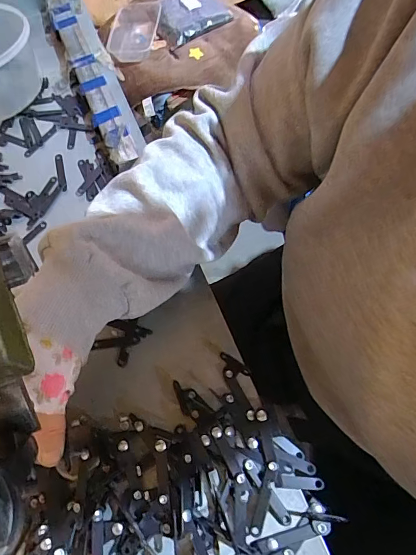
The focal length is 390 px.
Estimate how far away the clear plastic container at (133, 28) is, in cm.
95.9
